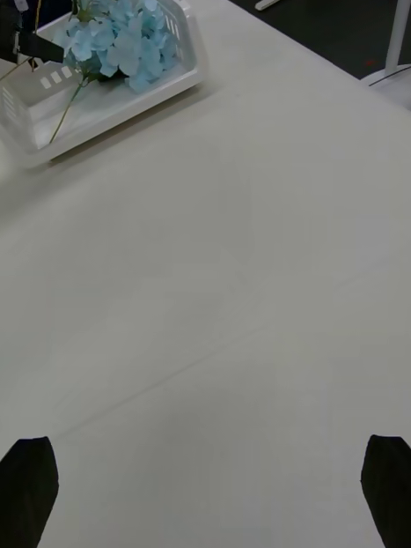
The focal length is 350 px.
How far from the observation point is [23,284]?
48.5 cm

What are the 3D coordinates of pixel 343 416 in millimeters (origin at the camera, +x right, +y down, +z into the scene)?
(121, 124, 301)

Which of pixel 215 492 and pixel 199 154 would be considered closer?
pixel 215 492

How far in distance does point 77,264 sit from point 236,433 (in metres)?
0.306

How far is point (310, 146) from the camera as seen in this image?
1.574 feet

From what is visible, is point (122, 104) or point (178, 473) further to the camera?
point (122, 104)

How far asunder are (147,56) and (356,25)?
2.018 metres

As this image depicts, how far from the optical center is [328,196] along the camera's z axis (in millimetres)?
428

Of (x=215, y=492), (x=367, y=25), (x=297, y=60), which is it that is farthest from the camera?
(x=367, y=25)

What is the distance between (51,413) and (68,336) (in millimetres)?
89

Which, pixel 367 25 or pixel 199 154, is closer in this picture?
pixel 199 154

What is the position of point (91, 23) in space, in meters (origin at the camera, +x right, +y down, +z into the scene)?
(-0.196, -0.433, 0.593)

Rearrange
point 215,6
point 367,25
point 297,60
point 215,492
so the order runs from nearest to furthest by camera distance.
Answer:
point 215,492, point 297,60, point 215,6, point 367,25

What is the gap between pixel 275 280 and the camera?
1.269 feet

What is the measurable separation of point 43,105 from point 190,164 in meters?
0.424

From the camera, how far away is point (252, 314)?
373 millimetres

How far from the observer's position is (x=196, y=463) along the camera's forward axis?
31.0 cm

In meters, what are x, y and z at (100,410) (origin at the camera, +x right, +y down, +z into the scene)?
(-0.110, 0.143, 0.360)

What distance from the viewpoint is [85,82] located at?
0.729 metres

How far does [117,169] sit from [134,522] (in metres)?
0.479

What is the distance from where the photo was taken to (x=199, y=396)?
34.1 cm

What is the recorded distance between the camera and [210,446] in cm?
31.5

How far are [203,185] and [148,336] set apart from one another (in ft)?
0.758
